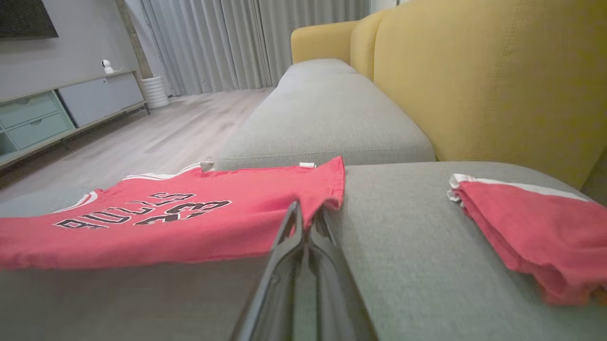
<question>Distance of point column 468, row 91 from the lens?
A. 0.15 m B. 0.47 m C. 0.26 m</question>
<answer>B</answer>
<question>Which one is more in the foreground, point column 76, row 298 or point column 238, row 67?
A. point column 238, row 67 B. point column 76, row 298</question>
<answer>B</answer>
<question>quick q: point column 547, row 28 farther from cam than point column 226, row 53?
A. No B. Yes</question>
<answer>A</answer>
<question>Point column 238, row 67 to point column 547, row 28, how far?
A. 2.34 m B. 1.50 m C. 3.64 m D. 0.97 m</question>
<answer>C</answer>
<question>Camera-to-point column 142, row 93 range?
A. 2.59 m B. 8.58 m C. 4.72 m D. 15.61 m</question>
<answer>A</answer>
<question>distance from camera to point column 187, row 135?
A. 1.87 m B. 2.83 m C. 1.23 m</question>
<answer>A</answer>
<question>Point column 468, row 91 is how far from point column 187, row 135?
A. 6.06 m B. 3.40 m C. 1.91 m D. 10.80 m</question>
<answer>C</answer>
